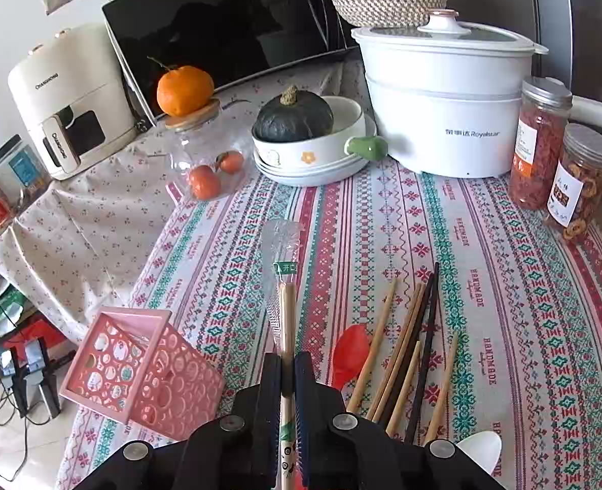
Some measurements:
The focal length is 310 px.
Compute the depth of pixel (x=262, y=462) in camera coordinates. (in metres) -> 0.058 m.
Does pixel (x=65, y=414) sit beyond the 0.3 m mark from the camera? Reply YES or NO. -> YES.
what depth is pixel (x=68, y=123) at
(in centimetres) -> It's about 43.0 cm away.
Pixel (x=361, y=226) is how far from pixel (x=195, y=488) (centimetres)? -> Looks like 30.8 cm.
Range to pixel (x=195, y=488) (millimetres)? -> 44 mm from the camera.
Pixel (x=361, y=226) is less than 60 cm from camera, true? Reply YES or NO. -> YES.
